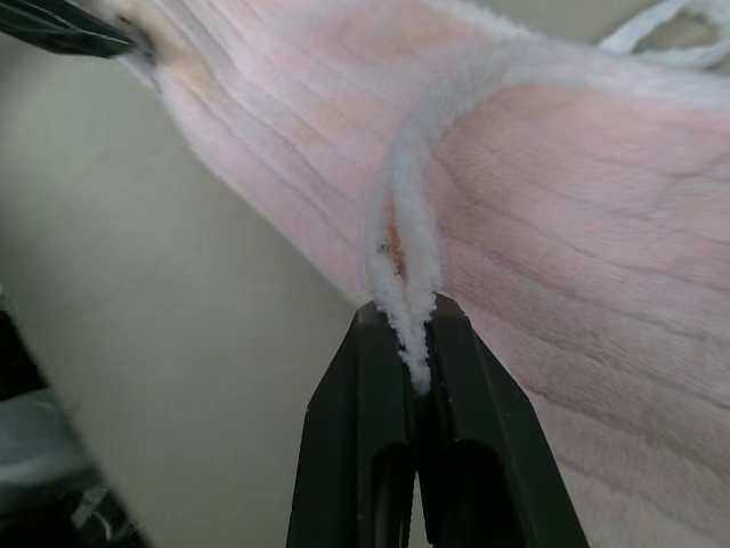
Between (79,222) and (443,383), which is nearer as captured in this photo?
(443,383)

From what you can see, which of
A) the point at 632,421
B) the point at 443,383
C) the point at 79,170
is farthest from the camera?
the point at 79,170

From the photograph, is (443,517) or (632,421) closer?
(443,517)

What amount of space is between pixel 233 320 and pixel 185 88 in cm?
11.1

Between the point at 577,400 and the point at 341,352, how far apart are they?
0.056 m

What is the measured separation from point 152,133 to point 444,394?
204 millimetres

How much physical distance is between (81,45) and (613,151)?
18.9 centimetres

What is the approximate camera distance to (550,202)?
0.107 m

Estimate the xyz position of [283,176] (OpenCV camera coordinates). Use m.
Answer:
(-0.029, -0.036, 0.171)

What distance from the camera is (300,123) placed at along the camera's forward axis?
169 millimetres

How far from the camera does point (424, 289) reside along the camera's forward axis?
0.078m

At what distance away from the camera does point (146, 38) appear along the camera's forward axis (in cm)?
21.6

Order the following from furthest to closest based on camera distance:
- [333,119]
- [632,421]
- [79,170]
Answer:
1. [79,170]
2. [333,119]
3. [632,421]

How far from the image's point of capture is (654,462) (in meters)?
0.087

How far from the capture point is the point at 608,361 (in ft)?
0.315

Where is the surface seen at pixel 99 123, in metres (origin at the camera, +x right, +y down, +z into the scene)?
(-0.133, -0.076, 0.231)

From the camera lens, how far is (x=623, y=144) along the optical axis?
0.375 feet

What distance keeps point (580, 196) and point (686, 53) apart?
0.060 metres

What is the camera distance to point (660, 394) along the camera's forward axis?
0.091 m

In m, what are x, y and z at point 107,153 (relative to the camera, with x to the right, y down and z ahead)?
(-0.125, -0.058, 0.222)

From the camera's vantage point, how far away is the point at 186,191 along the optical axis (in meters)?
0.195

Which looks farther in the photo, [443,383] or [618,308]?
[618,308]

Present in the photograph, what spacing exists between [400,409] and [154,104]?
0.214 m
